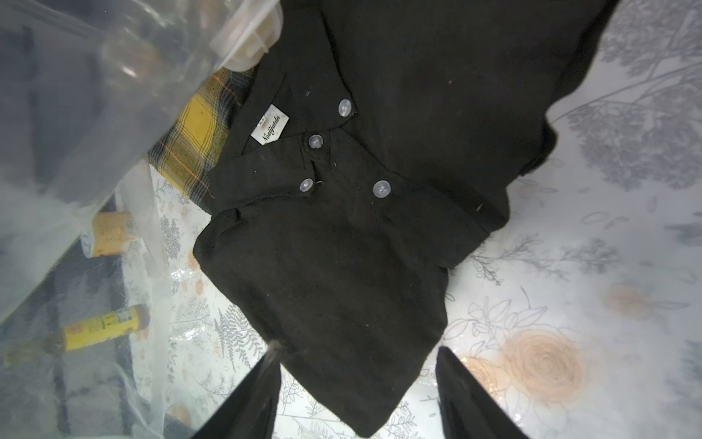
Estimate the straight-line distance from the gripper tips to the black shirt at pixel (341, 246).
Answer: approx. 81 millimeters
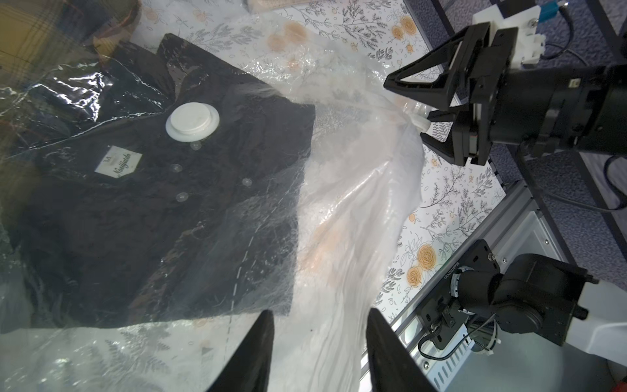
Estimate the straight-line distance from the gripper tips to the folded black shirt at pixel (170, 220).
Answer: approx. 204 millimeters
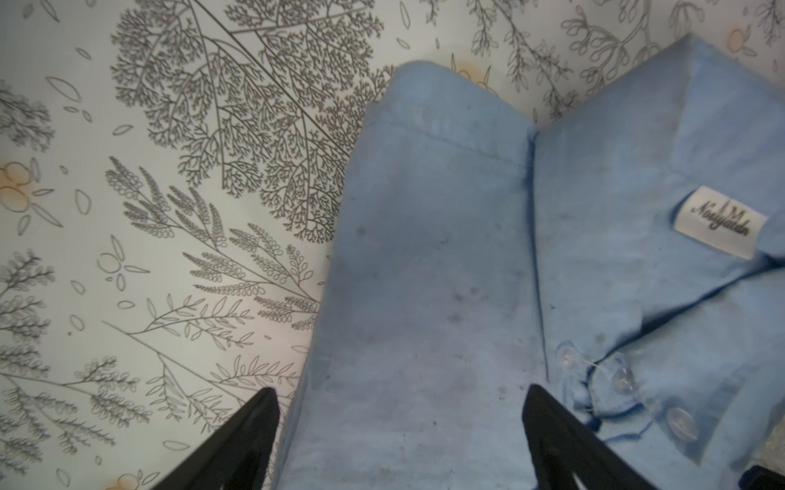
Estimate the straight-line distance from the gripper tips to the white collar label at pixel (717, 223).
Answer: approx. 145 millimeters
